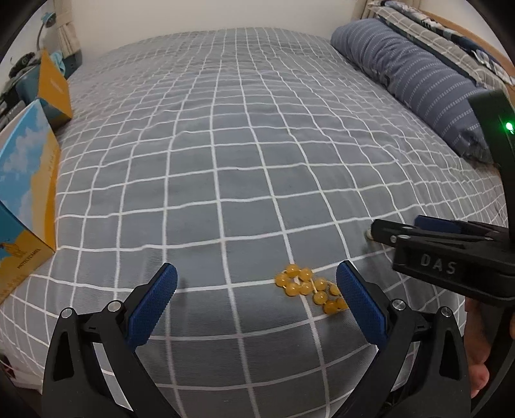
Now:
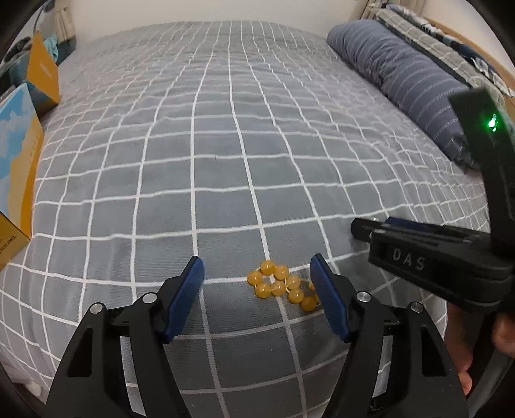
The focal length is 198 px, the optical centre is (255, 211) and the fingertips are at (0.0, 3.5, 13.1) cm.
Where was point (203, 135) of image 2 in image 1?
[224, 147]
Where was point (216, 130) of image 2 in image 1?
[235, 142]
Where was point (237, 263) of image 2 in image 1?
[264, 267]
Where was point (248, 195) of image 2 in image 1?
[271, 204]
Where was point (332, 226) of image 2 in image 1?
[349, 229]
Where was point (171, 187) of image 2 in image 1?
[197, 199]
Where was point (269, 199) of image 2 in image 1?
[290, 207]
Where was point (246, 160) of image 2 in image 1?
[266, 170]
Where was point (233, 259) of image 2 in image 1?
[261, 264]
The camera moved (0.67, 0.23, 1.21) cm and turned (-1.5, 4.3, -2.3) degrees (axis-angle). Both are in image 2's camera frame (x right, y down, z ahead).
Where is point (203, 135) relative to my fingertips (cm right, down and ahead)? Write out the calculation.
Same point in image 1: (224, 147)
Lens distortion: small
Corrected for the turn = (224, 147) rotated by (1.5, -4.3, 2.3) degrees = (211, 139)
Shift in x = 211 - 203 = 8 px, too small to triangulate
Estimated depth ≈ 18.9 cm
Right of the camera ≈ -5.4 cm
Down from the camera ≈ -7.8 cm
Offset = (right, down, depth) - fingertips = (-5.4, -7.8, 18.9) - (0.0, 3.5, 13.1) = (-5.4, -11.3, 5.8) cm
Would closing now pinch that exact spot? no
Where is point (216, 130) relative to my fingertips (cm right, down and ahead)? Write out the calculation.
Same point in image 1: (235, 142)
Lens distortion: small
Corrected for the turn = (235, 142) rotated by (1.5, -4.3, 2.3) degrees = (223, 134)
Shift in x = 223 - 216 = 7 px, too small to triangulate
Estimated depth ≈ 19.7 cm
Right of the camera ≈ -4.3 cm
Down from the camera ≈ -8.7 cm
Offset = (right, down, depth) - fingertips = (-4.3, -8.7, 19.7) - (0.0, 3.5, 13.1) = (-4.3, -12.2, 6.6) cm
Would closing now pinch that exact spot? no
